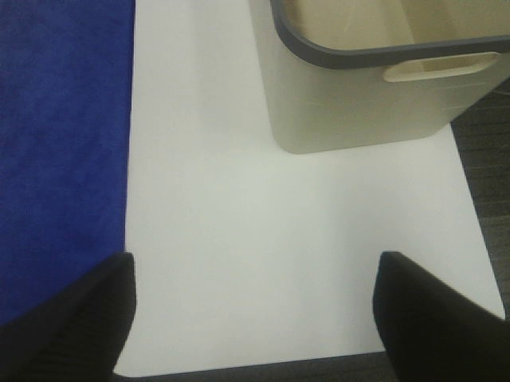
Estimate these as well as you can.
Q1. Vertical misalignment, gripper frame, to the beige bin at (358,104): how much and which way in centimeters? Use signs: + is up.
A1. 0.4

Q2. With 50 cm more along my pointing direction, would I still be short of the beige bin at (358,104)? (yes/no)
A2. no

Q3. Could you work out how far sideways the hand needs to shift to line up with the beige bin at (358,104) in centimeters? Count right as positive.
A3. 10.1

